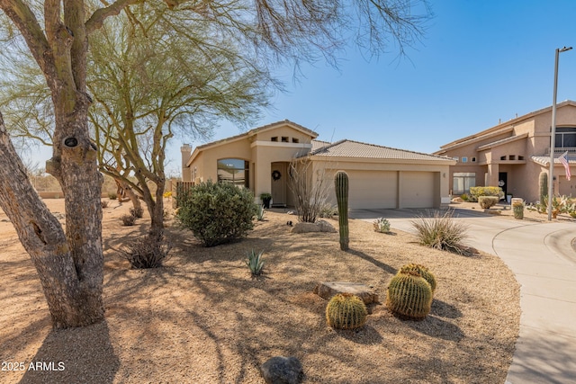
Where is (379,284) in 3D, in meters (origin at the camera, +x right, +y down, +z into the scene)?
(1.60, 1.62, 5.31)

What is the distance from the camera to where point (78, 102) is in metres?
3.98

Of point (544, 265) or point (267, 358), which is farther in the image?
point (544, 265)

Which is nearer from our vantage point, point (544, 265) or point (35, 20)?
point (35, 20)

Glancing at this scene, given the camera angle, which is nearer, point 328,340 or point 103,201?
point 328,340

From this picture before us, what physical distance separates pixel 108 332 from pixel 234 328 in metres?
1.48

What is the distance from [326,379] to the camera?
2930 millimetres

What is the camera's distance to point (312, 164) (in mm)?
17516

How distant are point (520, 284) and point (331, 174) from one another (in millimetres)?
12246

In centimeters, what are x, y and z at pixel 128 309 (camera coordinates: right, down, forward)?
(-228, 168, 433)

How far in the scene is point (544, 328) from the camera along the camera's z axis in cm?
406

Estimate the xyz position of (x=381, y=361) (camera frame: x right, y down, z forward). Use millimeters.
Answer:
(990, 1797, 3223)

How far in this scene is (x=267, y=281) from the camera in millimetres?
5414

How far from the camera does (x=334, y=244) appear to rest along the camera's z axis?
7.94m

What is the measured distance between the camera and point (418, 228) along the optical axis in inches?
355

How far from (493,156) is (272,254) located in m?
26.6

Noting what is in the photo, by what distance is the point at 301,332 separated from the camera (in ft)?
12.4

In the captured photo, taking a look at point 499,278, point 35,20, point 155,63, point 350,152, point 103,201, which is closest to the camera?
point 35,20

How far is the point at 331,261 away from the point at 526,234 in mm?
9179

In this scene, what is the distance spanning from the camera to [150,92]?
9.82 metres

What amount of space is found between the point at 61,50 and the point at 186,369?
13.6 ft

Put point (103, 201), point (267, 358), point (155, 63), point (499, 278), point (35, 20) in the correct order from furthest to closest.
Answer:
point (103, 201), point (155, 63), point (499, 278), point (35, 20), point (267, 358)

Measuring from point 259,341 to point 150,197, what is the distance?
309 inches
